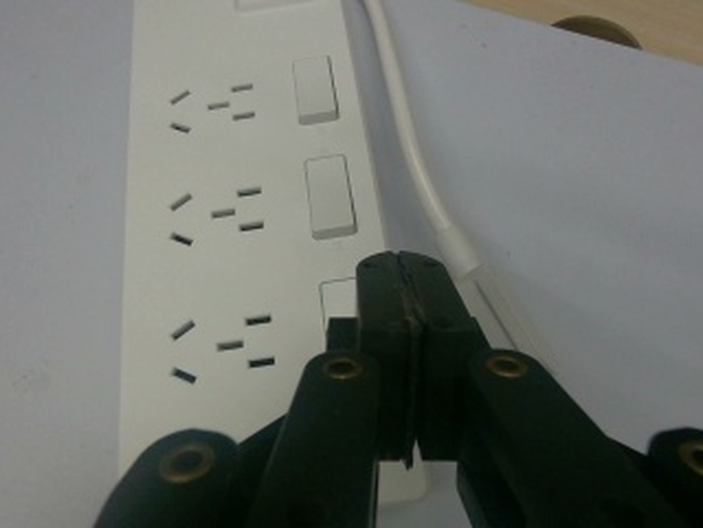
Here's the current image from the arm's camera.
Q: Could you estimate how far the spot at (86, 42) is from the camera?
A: About 226 millimetres.
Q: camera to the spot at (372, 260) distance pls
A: The spot at (372, 260) sits about 96 millimetres away.
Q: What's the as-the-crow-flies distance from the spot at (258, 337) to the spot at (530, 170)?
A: 118 millimetres or so.
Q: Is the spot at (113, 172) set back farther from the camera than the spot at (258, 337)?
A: yes
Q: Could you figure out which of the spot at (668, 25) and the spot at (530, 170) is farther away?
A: The spot at (668, 25) is deeper.
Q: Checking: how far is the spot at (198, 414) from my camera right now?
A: Close to 136 millimetres.
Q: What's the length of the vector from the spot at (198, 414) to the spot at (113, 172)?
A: It's about 116 millimetres.
